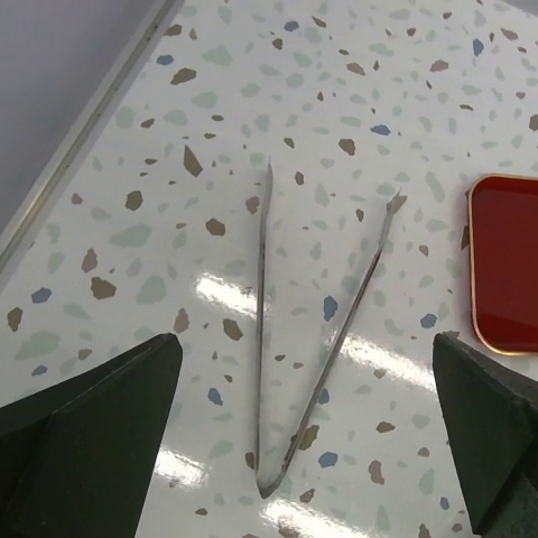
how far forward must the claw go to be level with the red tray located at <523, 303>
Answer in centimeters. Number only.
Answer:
16.4
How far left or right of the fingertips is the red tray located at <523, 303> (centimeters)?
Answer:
right 18.9
